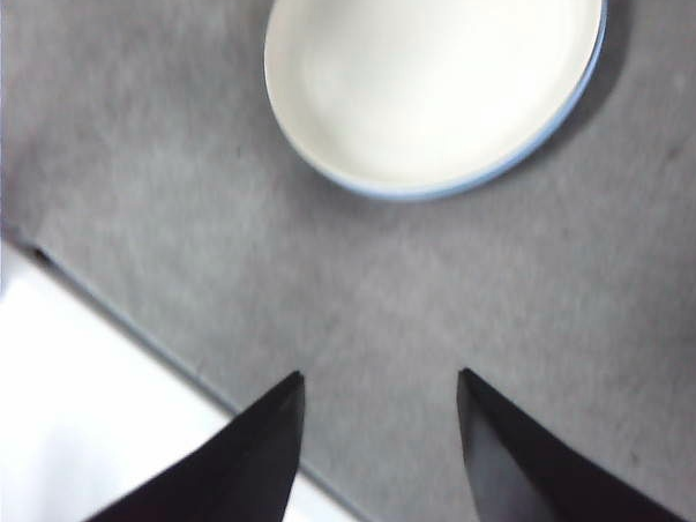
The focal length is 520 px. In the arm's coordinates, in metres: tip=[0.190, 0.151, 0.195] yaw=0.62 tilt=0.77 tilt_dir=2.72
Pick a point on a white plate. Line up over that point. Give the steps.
White plate: pixel (411, 91)
Going straight down, the gripper lands at: (521, 401)
Gap right in the image ≈ -0.054 m
Gap up in the image ≈ 0.188 m
Image right, in the arm's axes = (cos(yaw), sin(yaw)) = (cos(0.62), sin(0.62)) = (0.814, 0.581)
Image up, in the arm's axes = (-sin(yaw), cos(yaw)) = (-0.581, 0.814)
Move = gap right × image right + gap up × image up = -0.054 × (0.814, 0.581) + 0.188 × (-0.581, 0.814) = (-0.153, 0.122) m
New position = tip + move = (0.190, 0.151) + (-0.153, 0.122) = (0.037, 0.273) m
Length of the move = √((-0.153)² + 0.122²) = 0.196 m
Lined up before moving (within 0.02 m)? 0.196 ≥ 0.02, so no
